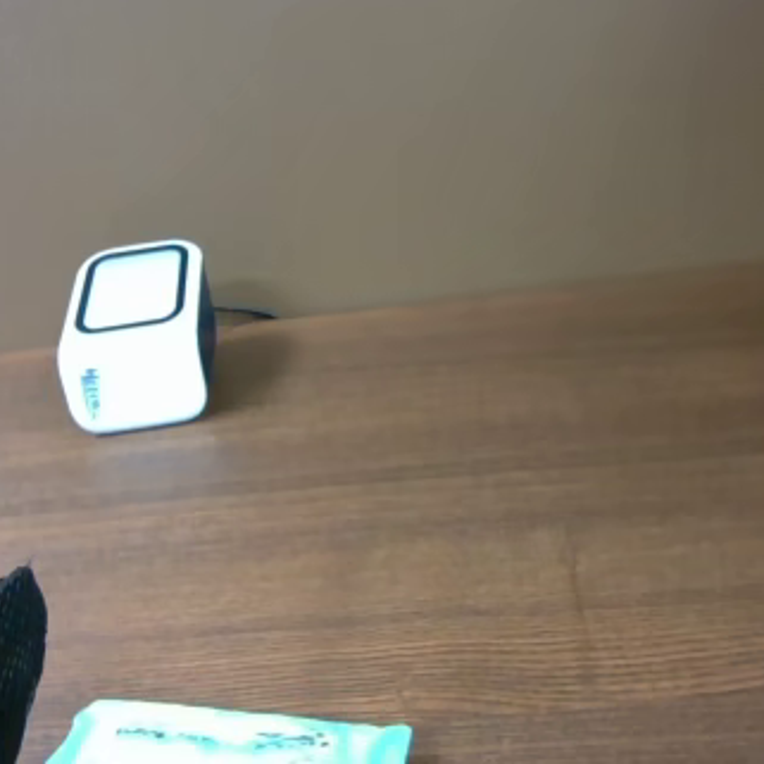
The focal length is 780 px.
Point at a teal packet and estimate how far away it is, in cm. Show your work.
Pixel: (146, 729)
Edges: (70, 731), (410, 731)
Span in pixels = 410 - 70 = 340 px
Real span ≈ 12.2 cm
Depth = focal length * real span / span in pixels = 780 * 12.2 / 340 = 28.0 cm
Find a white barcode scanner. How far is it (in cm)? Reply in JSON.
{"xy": [141, 322], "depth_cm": 49.5}
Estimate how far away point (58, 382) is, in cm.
58.3
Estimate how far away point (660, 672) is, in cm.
29.5
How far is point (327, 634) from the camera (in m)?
0.331
